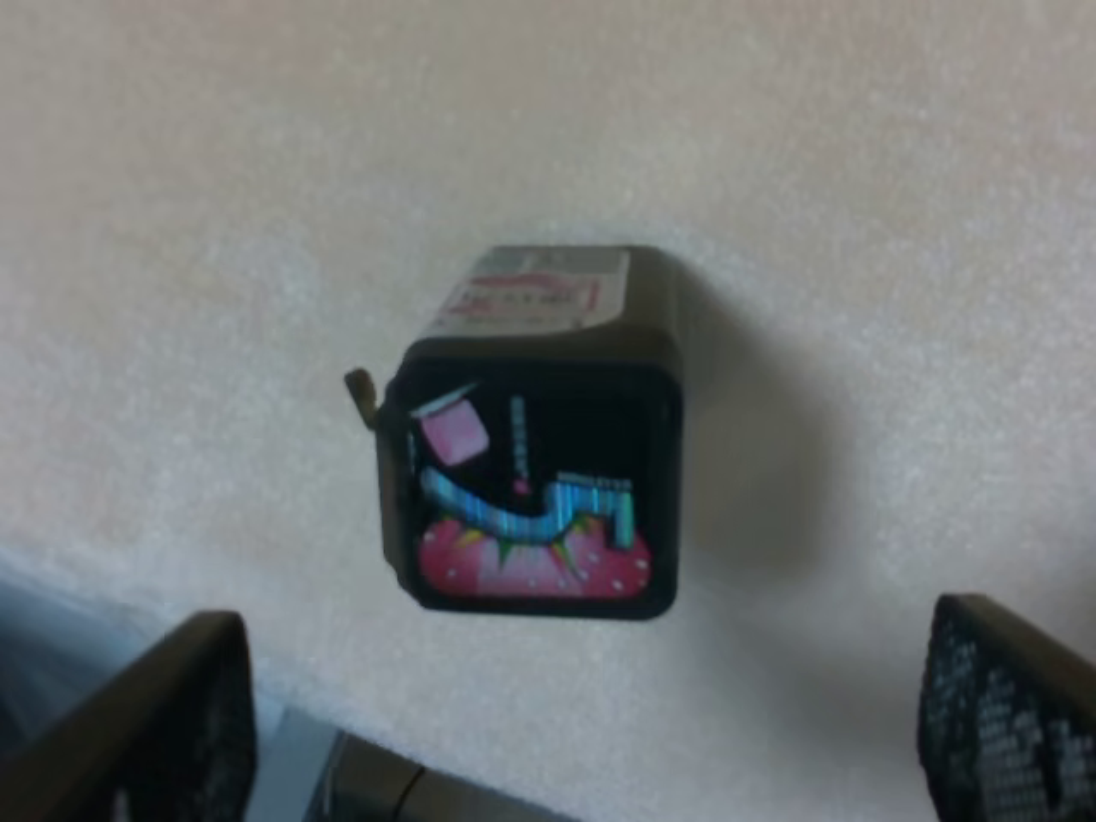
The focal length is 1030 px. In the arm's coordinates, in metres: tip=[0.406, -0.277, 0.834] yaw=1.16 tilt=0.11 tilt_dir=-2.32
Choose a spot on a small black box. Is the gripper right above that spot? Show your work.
Small black box: pixel (530, 499)
Spot straight below the gripper: (598, 556)
Offset right in the picture ≈ -0.010 m
Offset up in the picture ≈ 0.009 m
Picture right, in the arm's axes = (cos(yaw), sin(yaw)) = (cos(1.16), sin(1.16)) = (0.399, 0.917)
Picture up, in the arm's axes = (-sin(yaw), cos(yaw)) = (-0.917, 0.399)
Move = offset right · picture right + offset up · picture up = -0.010 · (0.399, 0.917) + 0.009 · (-0.917, 0.399) = (-0.012, -0.006) m
Goal = tip + move = (0.406, -0.277) + (-0.012, -0.006) = (0.394, -0.283) m
Length of the move = √((-0.012)² + (-0.006)²) = 0.013 m
Lined up (within 0.02 m)? 0.013 < 0.02, so yes
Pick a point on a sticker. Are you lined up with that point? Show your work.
Sticker: pixel (523, 291)
Spot straight below the gripper: (598, 556)
Offset right in the picture ≈ -0.015 m
Offset up in the picture ≈ 0.030 m
Picture right, in the arm's axes = (cos(yaw), sin(yaw)) = (cos(1.16), sin(1.16)) = (0.399, 0.917)
Picture up, in the arm's axes = (-sin(yaw), cos(yaw)) = (-0.917, 0.399)
Move = offset right · picture right + offset up · picture up = -0.015 · (0.399, 0.917) + 0.030 · (-0.917, 0.399) = (-0.033, -0.002) m
Goal = tip + move = (0.406, -0.277) + (-0.033, -0.002) = (0.373, -0.279) m
Length of the move = √((-0.033)² + (-0.002)²) = 0.033 m
Lined up (within 0.02 m)? 0.033 ≥ 0.02, so no
